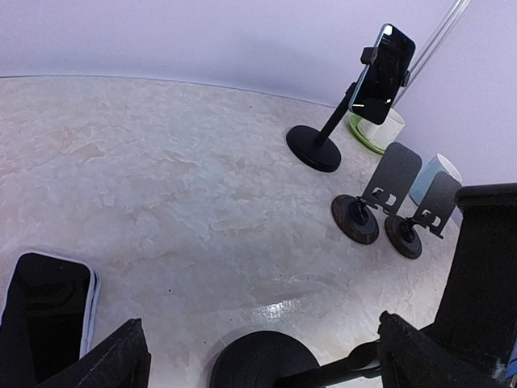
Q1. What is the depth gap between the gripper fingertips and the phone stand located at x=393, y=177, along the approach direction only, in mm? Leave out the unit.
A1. 283

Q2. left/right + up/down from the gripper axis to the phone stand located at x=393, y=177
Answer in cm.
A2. right 19.0 / down 5.5

